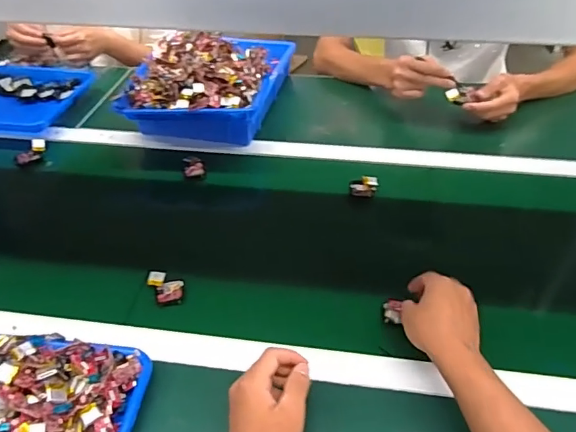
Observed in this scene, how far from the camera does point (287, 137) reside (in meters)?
0.906

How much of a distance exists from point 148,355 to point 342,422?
23.1 centimetres

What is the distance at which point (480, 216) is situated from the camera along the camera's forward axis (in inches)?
39.56

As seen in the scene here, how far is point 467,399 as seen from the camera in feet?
1.418

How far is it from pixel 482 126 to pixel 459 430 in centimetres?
64.7

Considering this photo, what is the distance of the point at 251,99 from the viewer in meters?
0.814

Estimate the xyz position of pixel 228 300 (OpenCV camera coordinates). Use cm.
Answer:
(-8.0, 11.3, 62.3)

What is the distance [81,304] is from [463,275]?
79.6 cm

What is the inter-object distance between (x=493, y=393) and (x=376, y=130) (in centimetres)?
64.3

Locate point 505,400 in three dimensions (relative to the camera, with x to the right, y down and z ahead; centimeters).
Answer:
(19.2, 16.4, 41.8)

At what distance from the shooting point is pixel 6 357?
0.477 meters

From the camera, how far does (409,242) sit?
108.1cm

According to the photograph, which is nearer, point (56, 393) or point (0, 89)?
point (56, 393)

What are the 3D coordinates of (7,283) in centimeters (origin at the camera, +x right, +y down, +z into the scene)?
(-36.3, 8.8, 60.5)

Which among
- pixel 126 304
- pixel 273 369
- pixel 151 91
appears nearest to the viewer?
pixel 273 369

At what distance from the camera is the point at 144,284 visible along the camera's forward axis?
615mm

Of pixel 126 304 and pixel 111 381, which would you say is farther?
pixel 126 304

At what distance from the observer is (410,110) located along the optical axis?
3.472 ft

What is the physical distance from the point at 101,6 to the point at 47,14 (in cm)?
4.1

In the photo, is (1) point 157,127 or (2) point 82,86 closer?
(1) point 157,127

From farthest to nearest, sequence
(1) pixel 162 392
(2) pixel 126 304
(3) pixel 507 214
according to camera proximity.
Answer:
(3) pixel 507 214 → (2) pixel 126 304 → (1) pixel 162 392

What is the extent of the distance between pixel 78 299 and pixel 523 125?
95.1 centimetres

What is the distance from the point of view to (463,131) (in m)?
0.973
